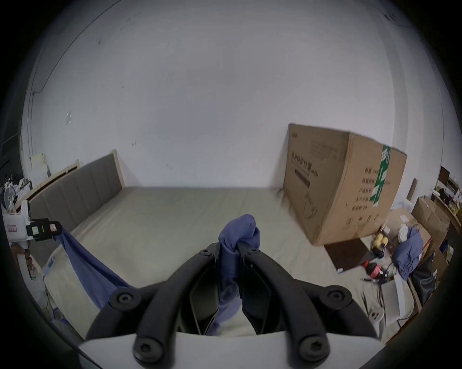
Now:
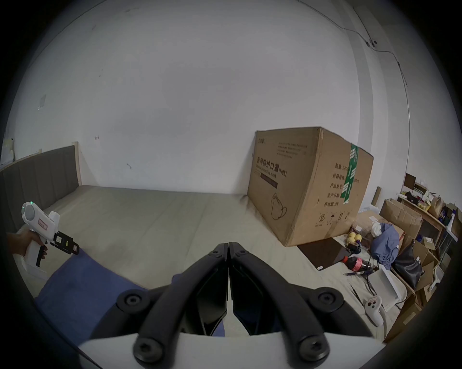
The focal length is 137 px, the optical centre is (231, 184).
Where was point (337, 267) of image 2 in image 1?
[356, 271]
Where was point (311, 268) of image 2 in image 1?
[332, 270]
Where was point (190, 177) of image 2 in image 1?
[227, 173]
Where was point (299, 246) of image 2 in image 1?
[326, 245]
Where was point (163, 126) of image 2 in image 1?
[197, 128]
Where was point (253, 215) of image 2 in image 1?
[286, 211]
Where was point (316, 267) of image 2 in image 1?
[336, 269]
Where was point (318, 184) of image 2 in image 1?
[347, 190]
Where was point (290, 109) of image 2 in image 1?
[322, 98]
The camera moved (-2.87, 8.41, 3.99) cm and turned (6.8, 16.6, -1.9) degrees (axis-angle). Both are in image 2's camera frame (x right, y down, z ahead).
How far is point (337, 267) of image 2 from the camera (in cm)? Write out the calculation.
Match in image 1: (356, 271)
Lens distortion: too large to triangulate
Depth by eye ≈ 37.9 cm
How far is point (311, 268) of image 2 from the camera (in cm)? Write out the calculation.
Match in image 1: (332, 270)
Lens distortion: too large to triangulate
Depth by eye ≈ 38.9 cm
